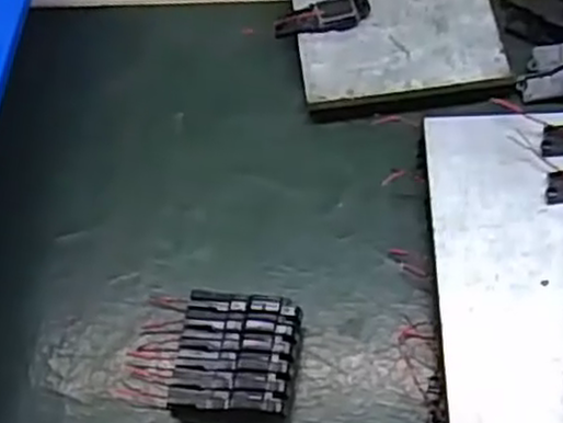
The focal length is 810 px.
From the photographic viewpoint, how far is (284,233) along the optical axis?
0.299 m

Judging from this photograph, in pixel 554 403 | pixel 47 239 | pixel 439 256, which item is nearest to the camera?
pixel 554 403

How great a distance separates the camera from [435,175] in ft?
0.936

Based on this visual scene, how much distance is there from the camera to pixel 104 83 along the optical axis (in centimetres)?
34.0

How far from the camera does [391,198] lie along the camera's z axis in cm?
30.0

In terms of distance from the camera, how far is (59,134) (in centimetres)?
32.7

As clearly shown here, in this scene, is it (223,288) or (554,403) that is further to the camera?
(223,288)

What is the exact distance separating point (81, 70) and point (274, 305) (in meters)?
0.144

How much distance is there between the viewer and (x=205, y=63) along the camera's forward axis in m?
0.341

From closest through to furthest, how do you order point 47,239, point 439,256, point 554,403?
point 554,403 < point 439,256 < point 47,239

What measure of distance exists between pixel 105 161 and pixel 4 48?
0.056 metres

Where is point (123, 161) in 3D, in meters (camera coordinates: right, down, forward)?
(-0.062, -0.019, 0.320)

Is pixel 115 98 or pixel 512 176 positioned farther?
pixel 115 98

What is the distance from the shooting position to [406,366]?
26.9 cm

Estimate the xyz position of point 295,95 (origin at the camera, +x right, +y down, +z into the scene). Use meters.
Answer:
(0.006, -0.046, 0.326)

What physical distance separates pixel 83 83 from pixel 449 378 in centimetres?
19.3

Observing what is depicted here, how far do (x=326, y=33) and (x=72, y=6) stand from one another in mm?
114

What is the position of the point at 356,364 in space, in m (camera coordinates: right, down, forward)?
(0.025, 0.051, 0.272)

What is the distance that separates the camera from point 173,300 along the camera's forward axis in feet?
0.937

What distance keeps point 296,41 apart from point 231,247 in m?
0.092

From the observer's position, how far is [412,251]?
288 mm

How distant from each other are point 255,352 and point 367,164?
8.9 cm

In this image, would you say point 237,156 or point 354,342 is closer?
point 354,342
